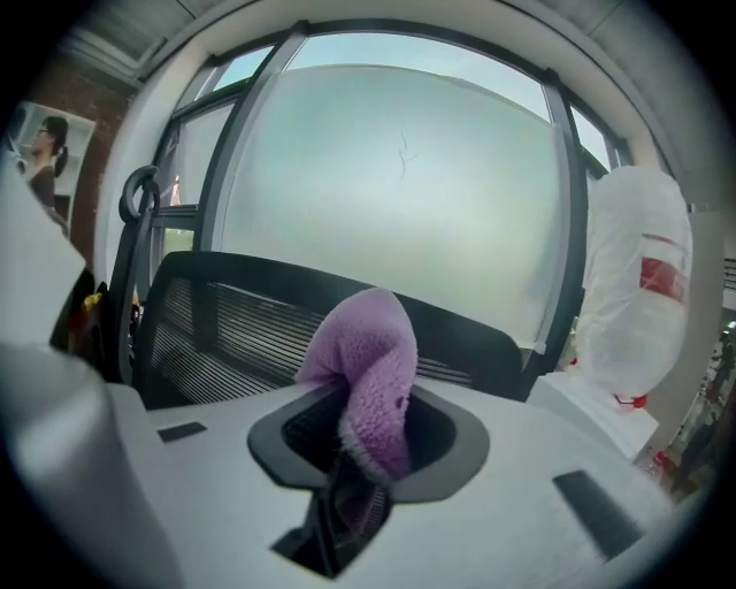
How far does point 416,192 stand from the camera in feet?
1.98

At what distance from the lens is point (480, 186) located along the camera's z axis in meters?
0.57

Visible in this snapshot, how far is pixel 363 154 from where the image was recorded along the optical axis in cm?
59.5

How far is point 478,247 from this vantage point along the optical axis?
0.61 metres

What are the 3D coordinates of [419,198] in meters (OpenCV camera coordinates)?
(0.187, -0.345, 0.605)

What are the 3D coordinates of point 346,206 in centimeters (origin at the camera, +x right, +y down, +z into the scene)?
(-9.0, -32.0, 63.2)

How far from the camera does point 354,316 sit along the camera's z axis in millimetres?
96

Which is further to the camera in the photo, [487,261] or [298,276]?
[487,261]

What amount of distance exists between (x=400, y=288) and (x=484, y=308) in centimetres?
36.9

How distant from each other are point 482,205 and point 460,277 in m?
0.31

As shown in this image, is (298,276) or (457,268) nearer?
(298,276)

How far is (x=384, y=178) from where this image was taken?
605 millimetres

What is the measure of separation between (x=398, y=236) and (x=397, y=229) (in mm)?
27

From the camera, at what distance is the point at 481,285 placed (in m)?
0.63

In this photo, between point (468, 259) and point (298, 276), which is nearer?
point (298, 276)

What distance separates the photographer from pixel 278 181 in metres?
0.64

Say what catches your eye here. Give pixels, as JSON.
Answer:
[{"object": "purple cloth", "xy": [374, 374]}, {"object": "white bag", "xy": [637, 287]}, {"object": "frosted window", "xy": [403, 173]}]

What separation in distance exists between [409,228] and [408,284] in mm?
214
